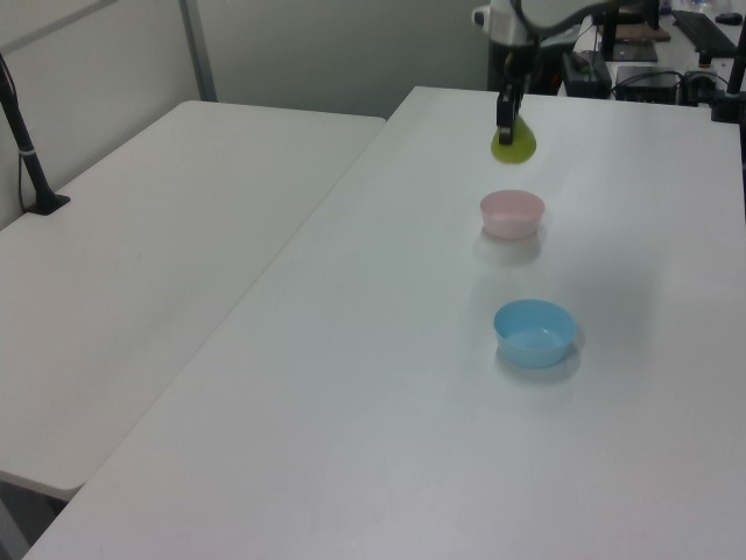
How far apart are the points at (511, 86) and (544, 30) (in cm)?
18.0
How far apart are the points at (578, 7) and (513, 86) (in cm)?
22.4
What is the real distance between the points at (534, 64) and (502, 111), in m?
0.087
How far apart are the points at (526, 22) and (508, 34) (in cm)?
11.0
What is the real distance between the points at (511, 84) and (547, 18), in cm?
19.7
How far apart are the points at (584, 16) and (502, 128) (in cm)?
28.0
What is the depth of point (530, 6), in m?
0.957
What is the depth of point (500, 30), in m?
1.097
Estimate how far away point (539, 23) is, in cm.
96.8
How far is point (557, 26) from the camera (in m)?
0.962
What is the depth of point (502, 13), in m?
1.079
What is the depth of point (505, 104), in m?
1.143
